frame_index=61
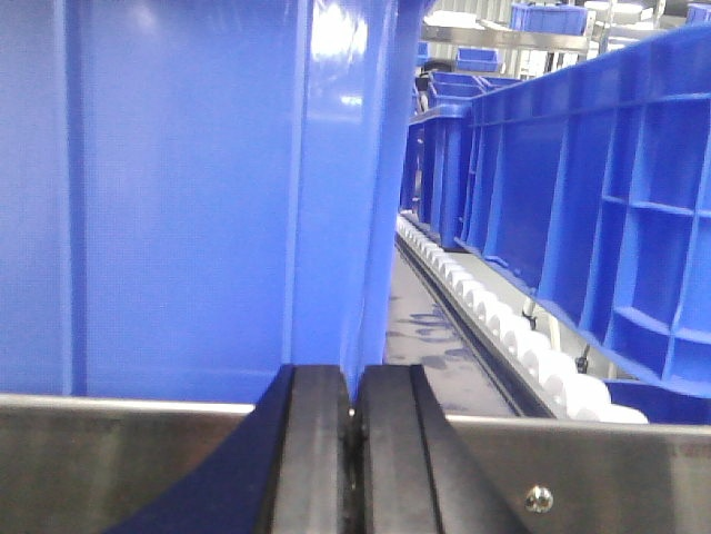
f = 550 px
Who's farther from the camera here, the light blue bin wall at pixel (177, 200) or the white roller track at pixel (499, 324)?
the white roller track
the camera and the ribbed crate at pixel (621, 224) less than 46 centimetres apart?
yep
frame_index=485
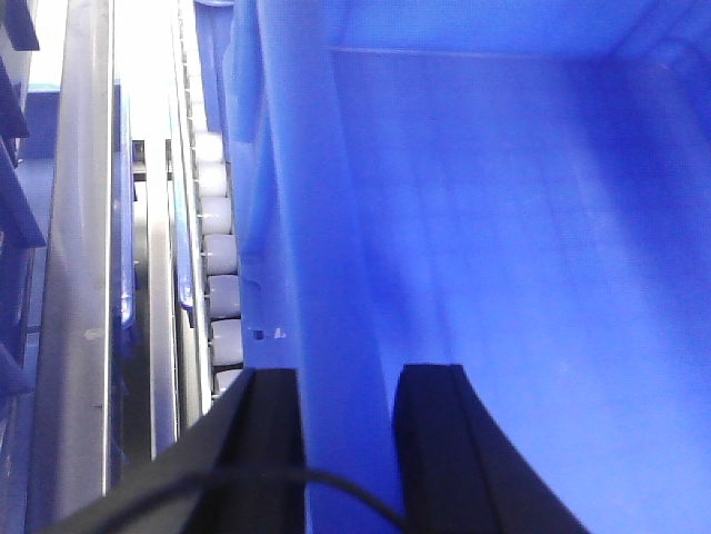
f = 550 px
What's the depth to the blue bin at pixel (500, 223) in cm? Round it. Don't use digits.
thirty centimetres
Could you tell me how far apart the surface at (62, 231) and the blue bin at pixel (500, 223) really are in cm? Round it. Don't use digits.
twenty-seven centimetres
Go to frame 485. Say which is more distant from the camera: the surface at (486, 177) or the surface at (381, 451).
the surface at (486, 177)
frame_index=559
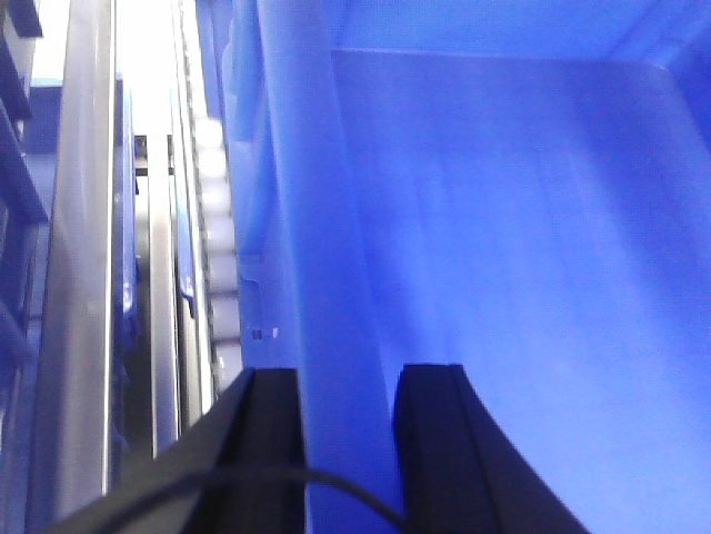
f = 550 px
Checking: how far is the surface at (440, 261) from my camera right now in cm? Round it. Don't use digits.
twenty-eight centimetres
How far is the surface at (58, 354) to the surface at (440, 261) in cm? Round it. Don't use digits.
twenty-two centimetres
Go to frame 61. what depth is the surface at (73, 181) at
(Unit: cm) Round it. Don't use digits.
eighteen centimetres
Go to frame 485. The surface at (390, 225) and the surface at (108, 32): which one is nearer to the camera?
the surface at (390, 225)
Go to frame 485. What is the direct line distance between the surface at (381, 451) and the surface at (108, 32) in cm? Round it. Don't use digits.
forty-seven centimetres
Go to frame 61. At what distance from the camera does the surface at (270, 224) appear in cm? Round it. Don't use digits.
nineteen centimetres
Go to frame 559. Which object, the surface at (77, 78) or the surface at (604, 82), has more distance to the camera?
the surface at (77, 78)
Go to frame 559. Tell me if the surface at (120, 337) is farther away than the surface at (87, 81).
nope
